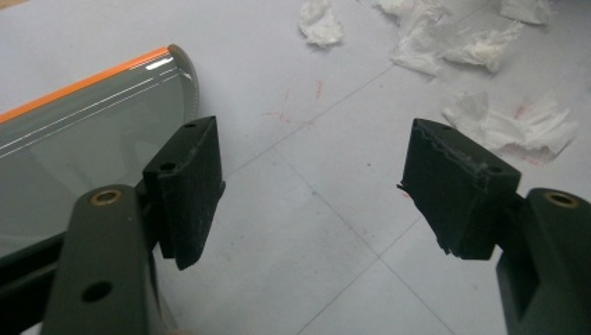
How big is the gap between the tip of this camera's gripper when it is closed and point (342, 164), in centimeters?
8.6

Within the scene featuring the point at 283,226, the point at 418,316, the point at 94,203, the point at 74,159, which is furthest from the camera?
the point at 74,159

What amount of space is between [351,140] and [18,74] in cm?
26.8

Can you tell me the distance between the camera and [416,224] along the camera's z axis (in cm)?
16.8

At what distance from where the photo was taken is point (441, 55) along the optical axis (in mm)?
232

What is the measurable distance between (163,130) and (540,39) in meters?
0.30

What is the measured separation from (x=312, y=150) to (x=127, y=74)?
0.16m

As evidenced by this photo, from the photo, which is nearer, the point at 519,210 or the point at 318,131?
the point at 519,210

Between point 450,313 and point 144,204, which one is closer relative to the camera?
point 144,204

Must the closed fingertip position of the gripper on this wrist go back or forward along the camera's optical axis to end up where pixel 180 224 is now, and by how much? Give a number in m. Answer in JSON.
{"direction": "back", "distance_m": 0.027}

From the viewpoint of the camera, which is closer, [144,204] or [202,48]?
[144,204]

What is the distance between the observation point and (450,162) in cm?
8.5

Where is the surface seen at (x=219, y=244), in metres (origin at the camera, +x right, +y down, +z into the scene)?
(-0.042, 0.042, 0.165)

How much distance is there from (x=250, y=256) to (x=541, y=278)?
128 mm

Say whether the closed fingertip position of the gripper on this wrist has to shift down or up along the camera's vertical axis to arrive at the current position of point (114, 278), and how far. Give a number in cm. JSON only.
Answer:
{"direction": "down", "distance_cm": 2.5}

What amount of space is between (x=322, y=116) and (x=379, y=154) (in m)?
0.05

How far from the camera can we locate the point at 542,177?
18.0cm

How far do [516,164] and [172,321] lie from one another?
214 mm

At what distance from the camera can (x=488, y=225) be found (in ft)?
0.26

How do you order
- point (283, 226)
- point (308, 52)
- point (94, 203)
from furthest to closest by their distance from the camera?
point (308, 52) → point (283, 226) → point (94, 203)

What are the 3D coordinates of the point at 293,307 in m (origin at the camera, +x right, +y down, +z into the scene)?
(-0.001, 0.068, 0.148)

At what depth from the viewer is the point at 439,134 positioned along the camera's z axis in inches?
3.74

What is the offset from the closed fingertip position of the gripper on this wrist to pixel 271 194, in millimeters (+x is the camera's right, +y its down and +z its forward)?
(-19, 21, 73)

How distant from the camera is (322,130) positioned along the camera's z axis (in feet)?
0.67

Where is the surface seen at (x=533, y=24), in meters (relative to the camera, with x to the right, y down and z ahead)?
(0.202, -0.122, 0.255)

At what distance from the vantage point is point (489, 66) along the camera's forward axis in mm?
223

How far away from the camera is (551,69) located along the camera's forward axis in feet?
0.75
